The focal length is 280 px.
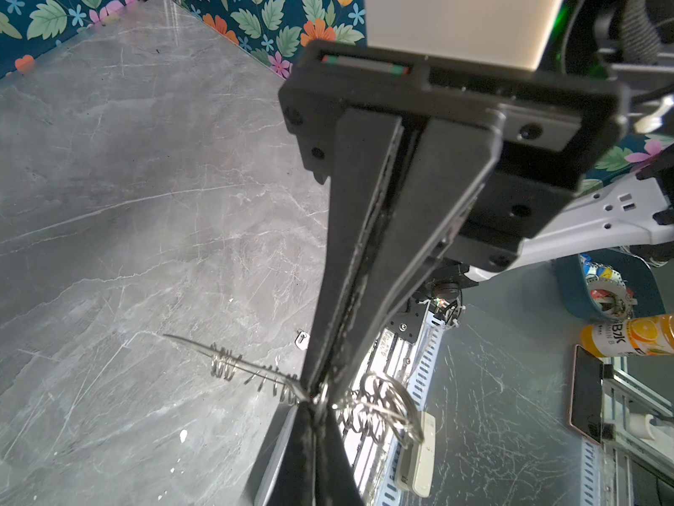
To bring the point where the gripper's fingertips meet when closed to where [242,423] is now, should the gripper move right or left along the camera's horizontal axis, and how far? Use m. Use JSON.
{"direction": "left", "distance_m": 0.124}

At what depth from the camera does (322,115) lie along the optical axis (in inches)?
3.88

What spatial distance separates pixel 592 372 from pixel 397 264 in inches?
31.38

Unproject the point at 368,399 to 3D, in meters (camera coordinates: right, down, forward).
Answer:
(0.045, 0.201, 0.415)

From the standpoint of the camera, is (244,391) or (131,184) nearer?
(244,391)

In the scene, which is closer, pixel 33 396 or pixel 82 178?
pixel 33 396

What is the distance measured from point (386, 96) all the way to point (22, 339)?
49.4 cm

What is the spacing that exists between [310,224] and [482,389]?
42.4 cm

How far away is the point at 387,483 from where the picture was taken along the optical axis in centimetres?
6.2

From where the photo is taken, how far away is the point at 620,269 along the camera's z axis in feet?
2.38

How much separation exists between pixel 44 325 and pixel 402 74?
19.19 inches

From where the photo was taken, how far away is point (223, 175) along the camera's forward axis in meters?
0.50

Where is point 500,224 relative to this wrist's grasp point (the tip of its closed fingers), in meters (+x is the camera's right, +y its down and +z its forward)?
(0.071, -0.062, 0.021)

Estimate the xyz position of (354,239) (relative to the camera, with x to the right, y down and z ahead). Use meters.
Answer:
(0.005, -0.003, 0.082)

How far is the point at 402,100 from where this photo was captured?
0.09m

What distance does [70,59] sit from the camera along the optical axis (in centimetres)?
46.8

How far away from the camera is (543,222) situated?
108mm

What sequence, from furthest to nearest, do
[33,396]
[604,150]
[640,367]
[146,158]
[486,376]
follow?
[640,367] > [486,376] > [146,158] > [33,396] > [604,150]

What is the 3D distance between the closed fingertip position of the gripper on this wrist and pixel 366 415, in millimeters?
407

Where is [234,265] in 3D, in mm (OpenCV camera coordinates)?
(-169, 19, 450)

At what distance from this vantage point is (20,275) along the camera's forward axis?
0.34 metres

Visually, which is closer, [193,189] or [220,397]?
[220,397]

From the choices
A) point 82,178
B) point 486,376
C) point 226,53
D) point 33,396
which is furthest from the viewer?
point 226,53

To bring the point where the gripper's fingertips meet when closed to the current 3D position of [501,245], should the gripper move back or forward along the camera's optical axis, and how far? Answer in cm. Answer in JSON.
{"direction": "forward", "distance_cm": 2.3}

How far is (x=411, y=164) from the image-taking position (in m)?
0.08

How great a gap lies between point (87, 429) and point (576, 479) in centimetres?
78.9

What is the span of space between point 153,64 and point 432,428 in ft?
2.55
